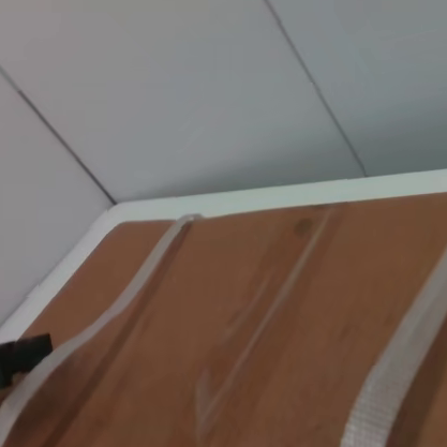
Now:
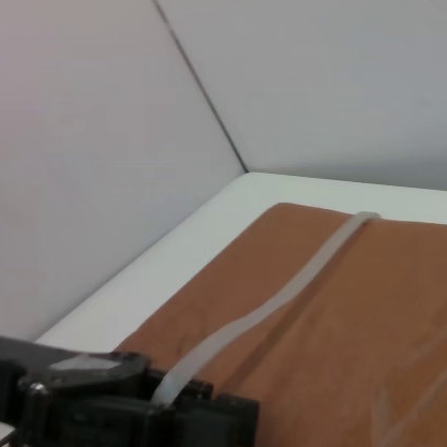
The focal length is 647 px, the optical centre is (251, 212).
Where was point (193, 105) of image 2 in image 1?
[46, 148]
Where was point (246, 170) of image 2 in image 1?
[113, 203]
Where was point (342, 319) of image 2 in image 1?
[169, 315]
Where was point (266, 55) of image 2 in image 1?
[103, 88]
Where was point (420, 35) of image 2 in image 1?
[234, 48]
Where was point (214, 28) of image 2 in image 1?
[49, 70]
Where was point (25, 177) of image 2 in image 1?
out of view
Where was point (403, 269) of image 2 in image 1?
[219, 258]
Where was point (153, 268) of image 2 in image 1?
[31, 317]
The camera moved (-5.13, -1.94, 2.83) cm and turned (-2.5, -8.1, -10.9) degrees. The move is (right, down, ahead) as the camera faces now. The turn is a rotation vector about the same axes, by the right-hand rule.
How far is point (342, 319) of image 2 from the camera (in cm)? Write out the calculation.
Same point in image 1: (169, 315)
Lens distortion: small
With the camera's turn undone = (169, 315) rotated by (2.5, 8.1, 10.9) degrees = (246, 277)
Disparity in x = 246 - 342 = -96 px
Pixels from centre = 246 - 251 = -5 px
Depth = (focal length × move right - pixels from centre × move ahead) / disparity = (647 × (-5.13) - (-5) × 2.83) / (-96) = (-3319.11 - (-14.15)) / (-96) = -3304.96 / (-96) = 34.4 cm
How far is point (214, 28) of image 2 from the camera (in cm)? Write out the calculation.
Same point in image 1: (49, 70)
Lens distortion: small
With the camera's turn undone = (49, 70) rotated by (2.5, 8.1, 10.9) degrees = (176, 18)
Disparity in x = 176 - 214 = -38 px
Pixels from centre = 176 - 251 = -75 px
Depth = (focal length × move right - pixels from centre × move ahead) / disparity = (647 × (-5.13) - (-75) × 2.83) / (-38) = (-3319.11 - (-212.25)) / (-38) = -3106.86 / (-38) = 81.8 cm
